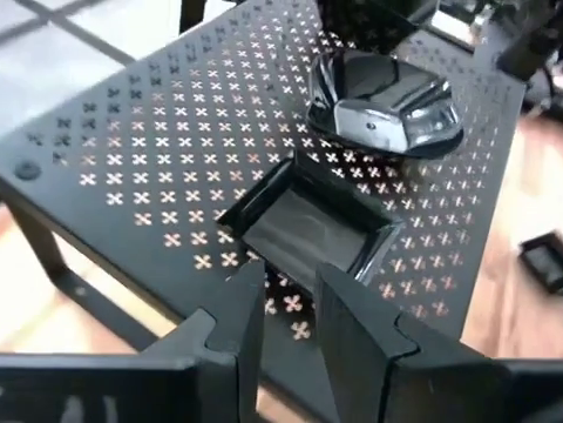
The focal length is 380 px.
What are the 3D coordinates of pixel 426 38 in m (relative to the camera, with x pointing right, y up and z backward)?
(0.127, 0.152, -0.340)

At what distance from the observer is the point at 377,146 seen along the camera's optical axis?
0.205 meters

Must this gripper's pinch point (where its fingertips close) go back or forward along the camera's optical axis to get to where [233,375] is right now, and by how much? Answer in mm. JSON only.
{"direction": "back", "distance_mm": 59}

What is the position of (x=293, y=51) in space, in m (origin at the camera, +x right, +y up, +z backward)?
(0.009, 0.117, -0.279)

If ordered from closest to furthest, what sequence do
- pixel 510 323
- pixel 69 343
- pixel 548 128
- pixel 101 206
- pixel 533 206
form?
pixel 101 206 < pixel 69 343 < pixel 510 323 < pixel 533 206 < pixel 548 128

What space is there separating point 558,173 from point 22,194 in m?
0.614

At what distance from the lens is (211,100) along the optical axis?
0.740ft

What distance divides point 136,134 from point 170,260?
75 millimetres

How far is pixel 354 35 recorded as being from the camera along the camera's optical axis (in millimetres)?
303

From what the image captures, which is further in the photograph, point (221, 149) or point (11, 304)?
point (11, 304)

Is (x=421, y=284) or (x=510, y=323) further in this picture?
(x=510, y=323)

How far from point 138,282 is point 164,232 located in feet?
0.084

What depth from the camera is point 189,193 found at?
18.2 cm

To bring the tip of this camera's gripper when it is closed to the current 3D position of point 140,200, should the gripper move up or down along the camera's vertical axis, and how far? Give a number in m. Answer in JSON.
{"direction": "up", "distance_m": 0.025}

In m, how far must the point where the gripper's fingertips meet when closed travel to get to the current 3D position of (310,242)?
0.076

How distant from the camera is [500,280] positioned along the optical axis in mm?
388

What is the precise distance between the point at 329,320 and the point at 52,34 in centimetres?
218.5

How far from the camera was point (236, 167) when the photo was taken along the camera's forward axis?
200 mm

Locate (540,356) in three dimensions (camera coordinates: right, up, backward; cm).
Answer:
(23.0, -12.9, -34.7)

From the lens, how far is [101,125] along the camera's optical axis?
19.0 centimetres

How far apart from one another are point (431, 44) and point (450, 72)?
0.128ft

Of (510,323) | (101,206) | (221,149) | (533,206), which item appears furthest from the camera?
(533,206)

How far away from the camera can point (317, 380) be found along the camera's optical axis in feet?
0.485

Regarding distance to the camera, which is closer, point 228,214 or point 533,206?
point 228,214

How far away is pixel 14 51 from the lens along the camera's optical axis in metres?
1.619

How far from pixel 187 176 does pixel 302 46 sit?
157mm

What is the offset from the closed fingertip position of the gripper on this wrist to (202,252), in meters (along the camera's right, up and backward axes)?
(-0.039, 0.002, -0.056)
